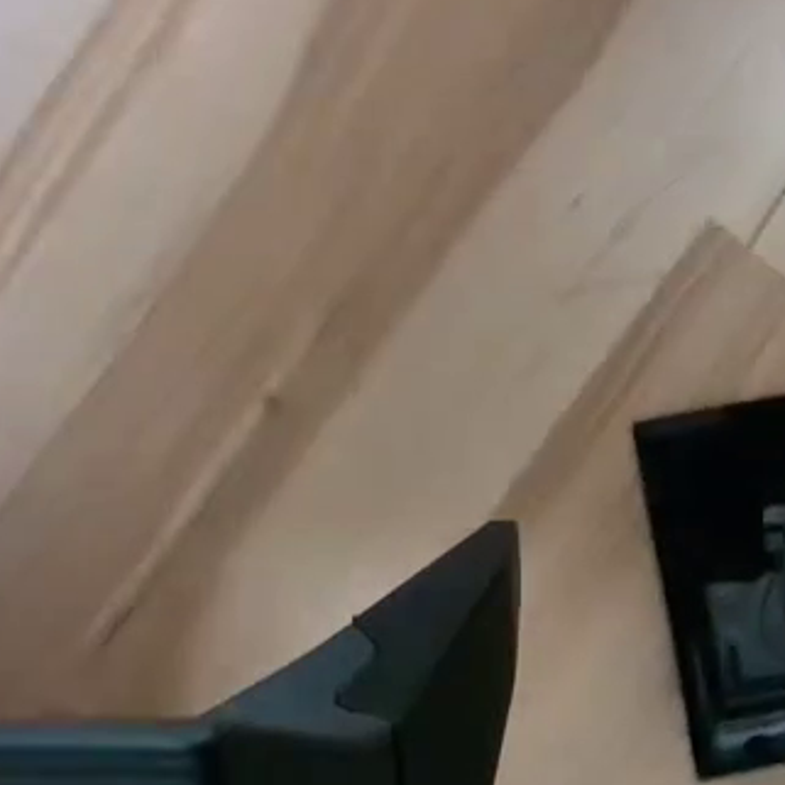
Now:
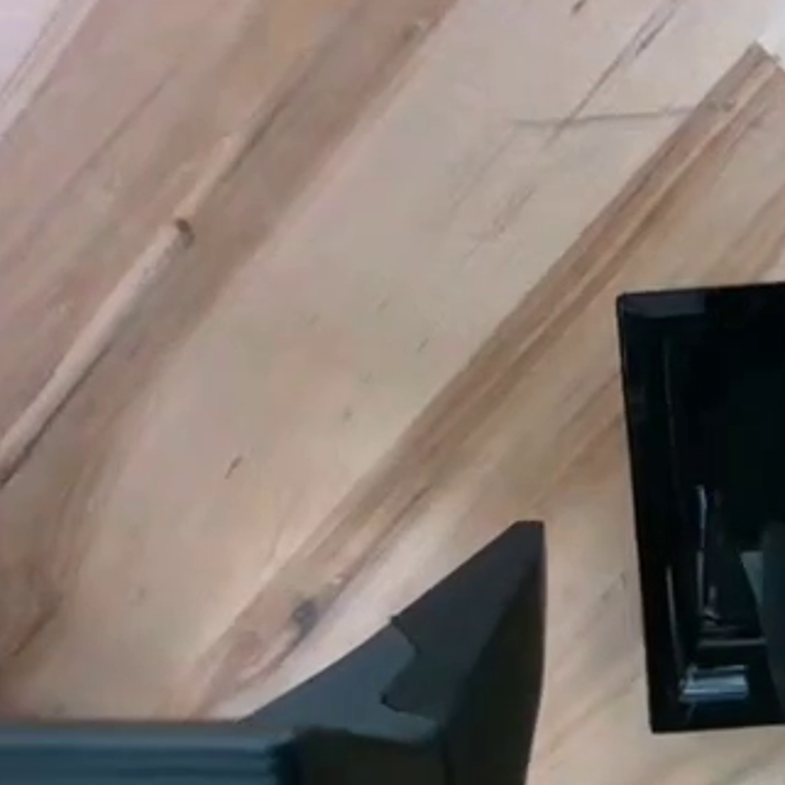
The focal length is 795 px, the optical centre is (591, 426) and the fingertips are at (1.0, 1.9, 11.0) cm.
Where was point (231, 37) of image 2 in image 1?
[297, 260]
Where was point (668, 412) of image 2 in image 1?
[680, 512]
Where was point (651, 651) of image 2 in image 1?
[693, 707]
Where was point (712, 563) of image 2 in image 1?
[731, 637]
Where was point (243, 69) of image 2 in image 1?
[308, 282]
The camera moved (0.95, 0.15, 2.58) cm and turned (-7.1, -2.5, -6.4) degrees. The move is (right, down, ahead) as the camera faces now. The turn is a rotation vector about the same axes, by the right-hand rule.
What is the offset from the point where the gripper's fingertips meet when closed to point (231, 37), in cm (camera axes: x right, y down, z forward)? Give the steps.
Same point in image 1: (297, 260)
Lens distortion: small
Corrected for the turn = (297, 260) rotated by (7.1, 2.5, 6.4) degrees = (352, 126)
Disparity in x = 352 - 231 = 121 px
Pixels from centre = 352 - 591 = -239 px
Depth = (focal length × move right - pixels from centre × move ahead) / disparity = (795 × 0.95 - (-239) × 2.58) / 121 = (755.25 - (-616.62)) / 121 = 1371.87 / 121 = 11.3 cm
Right of the camera = (x - centre x) × depth / focal length = (231 - 591) × 11.3 / 795 = -5.1 cm
Down from the camera = (y - centre y) × depth / focal length = (37 - 426) × 11.3 / 795 = -5.5 cm
Offset = (right, down, depth) - fingertips = (-5.1, -5.5, 11.3) - (1.0, 1.9, 11.0) = (-6.1, -7.4, 0.3) cm
Would closing now pinch that exact spot? no
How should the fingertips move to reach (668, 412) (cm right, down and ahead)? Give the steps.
Same point in image 1: (680, 512)
Lens distortion: small
Corrected for the turn = (680, 512) rotated by (7.1, 2.5, 6.4) degrees = (710, 425)
Disparity in x = 710 - 668 = 42 px
Pixels from centre = 710 - 591 = 119 px
Depth = (focal length × move right - pixels from centre × move ahead) / disparity = (795 × 0.95 - 119 × 2.58) / 42 = (755.25 - 307.02) / 42 = 448.23 / 42 = 10.7 cm
Right of the camera = (x - centre x) × depth / focal length = (668 - 591) × 10.7 / 795 = 1.0 cm
Down from the camera = (y - centre y) × depth / focal length = (412 - 426) × 10.7 / 795 = -0.2 cm
Offset = (right, down, depth) - fingertips = (1.0, -0.2, 10.7) - (1.0, 1.9, 11.0) = (0.0, -2.1, -0.3) cm
Would closing now pinch that exact spot? no
